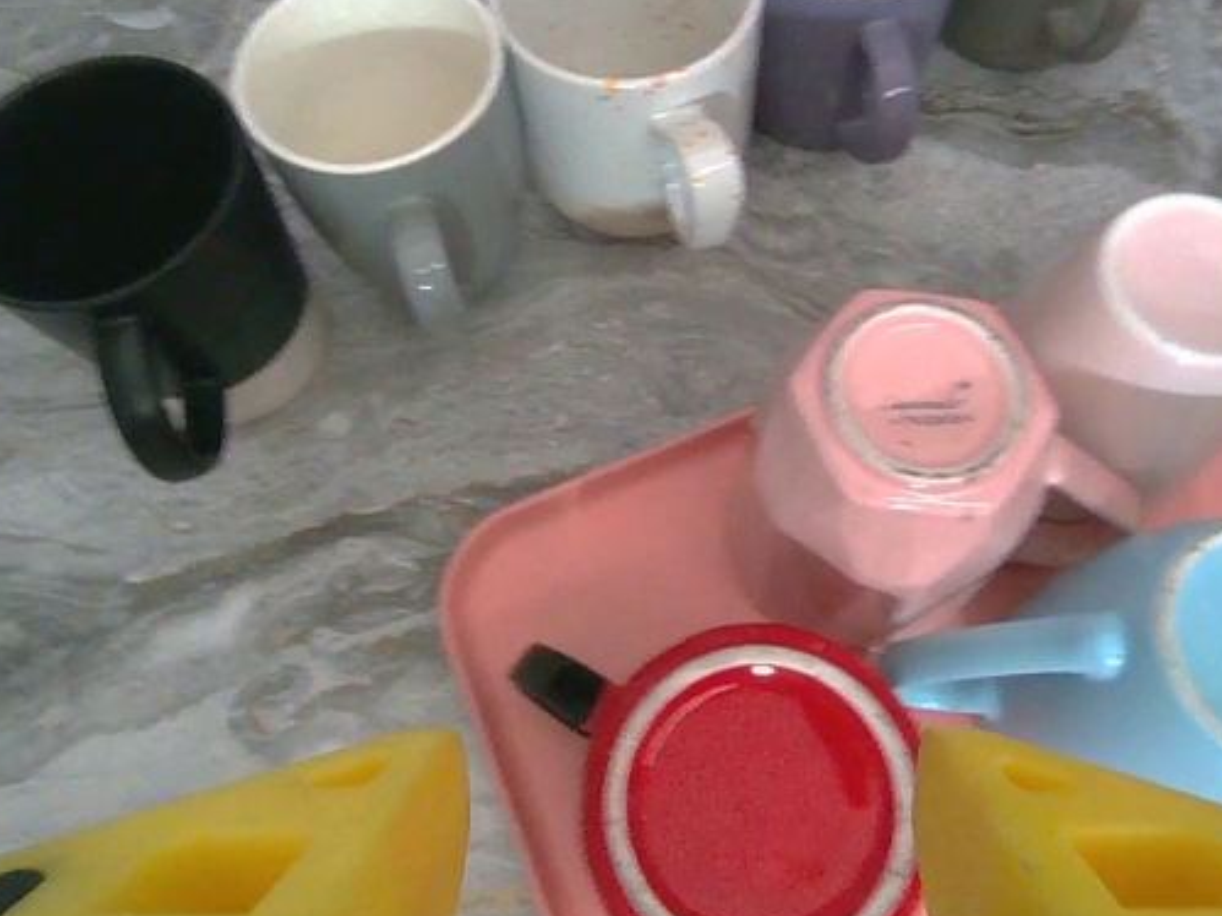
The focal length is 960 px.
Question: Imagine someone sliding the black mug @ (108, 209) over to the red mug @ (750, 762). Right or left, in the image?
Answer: Right

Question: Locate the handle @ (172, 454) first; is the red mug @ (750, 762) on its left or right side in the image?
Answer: Right

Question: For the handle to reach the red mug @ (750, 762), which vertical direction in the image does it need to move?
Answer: Down

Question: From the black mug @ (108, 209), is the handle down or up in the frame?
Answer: Down

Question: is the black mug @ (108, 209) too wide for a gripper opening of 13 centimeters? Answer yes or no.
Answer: No

